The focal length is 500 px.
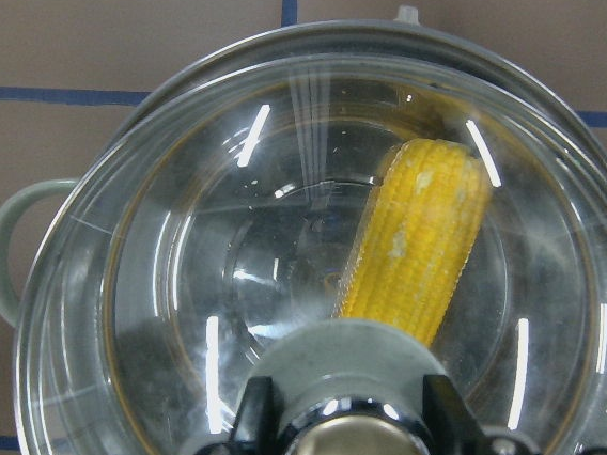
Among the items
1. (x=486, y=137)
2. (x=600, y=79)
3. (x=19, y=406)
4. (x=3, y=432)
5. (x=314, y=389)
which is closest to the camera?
(x=314, y=389)

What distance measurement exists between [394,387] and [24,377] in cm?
13.5

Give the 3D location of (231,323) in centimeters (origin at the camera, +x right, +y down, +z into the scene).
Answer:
(-3.7, 4.9, 25.6)

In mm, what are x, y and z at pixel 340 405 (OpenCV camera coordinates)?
(10, 46, 129)

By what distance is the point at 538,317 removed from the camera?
0.226m

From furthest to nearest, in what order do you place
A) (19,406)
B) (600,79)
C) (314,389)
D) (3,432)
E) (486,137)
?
(3,432) → (600,79) → (486,137) → (19,406) → (314,389)

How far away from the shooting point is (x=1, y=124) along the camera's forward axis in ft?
1.083

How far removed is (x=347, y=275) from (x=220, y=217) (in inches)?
2.96

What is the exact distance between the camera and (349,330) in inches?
5.94

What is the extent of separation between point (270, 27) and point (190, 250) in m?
0.164

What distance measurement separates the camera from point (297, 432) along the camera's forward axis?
0.418 feet

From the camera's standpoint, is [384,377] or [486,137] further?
[486,137]

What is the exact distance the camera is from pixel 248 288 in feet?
0.872

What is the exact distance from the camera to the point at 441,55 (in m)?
0.189

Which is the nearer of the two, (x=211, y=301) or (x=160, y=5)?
(x=211, y=301)

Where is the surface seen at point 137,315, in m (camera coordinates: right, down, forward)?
(-0.073, 0.039, 0.220)

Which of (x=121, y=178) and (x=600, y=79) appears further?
(x=600, y=79)

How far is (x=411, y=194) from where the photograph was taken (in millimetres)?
229

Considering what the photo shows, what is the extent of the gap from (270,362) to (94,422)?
0.097 metres

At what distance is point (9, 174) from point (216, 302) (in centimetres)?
18.8

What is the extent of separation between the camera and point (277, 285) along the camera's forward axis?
274 mm

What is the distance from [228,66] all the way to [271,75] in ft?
0.055

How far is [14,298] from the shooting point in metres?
0.214
